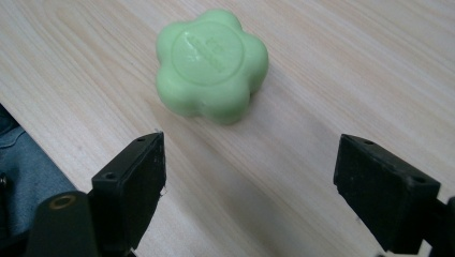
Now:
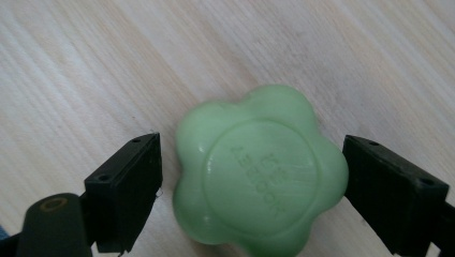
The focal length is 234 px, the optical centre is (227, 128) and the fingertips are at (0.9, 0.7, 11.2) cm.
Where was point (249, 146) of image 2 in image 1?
[198, 35]
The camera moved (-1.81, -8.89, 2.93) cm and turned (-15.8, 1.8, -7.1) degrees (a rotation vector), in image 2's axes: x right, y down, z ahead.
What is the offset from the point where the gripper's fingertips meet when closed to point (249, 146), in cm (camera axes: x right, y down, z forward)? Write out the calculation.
Same point in image 1: (198, 35)
Lens distortion: small
With the camera's turn undone = (198, 35) rotated by (15.8, -1.8, 7.1) degrees = (203, -56)
Shift in y = -56 - 146 = -202 px
Pixels from centre = -56 - 128 = -184 px
Depth = (focal length * move down - pixels from centre * move ahead) / shift = (234 * (-8.89) - (-184) * 2.93) / (-202) = (-2080.26 - (-539.12)) / (-202) = -1541.14 / (-202) = 7.6 cm
Right of the camera = (x - centre x) * depth / focal length = (249 - 227) * 7.6 / 234 = 0.7 cm
Down from the camera = (y - centre y) * depth / focal length = (146 - 128) * 7.6 / 234 = 0.6 cm
From the fingertips = (right, down, depth) - fingertips = (0.7, 0.6, 7.6) - (0.9, 0.7, 11.2) = (-0.2, -0.1, -3.6) cm
Between the fingers? maybe
